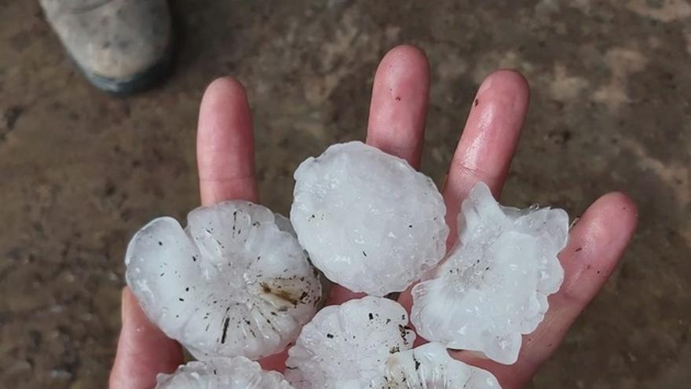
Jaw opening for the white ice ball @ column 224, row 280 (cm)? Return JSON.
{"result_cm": 5.8}
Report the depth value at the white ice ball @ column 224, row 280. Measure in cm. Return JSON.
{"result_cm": 40.2}
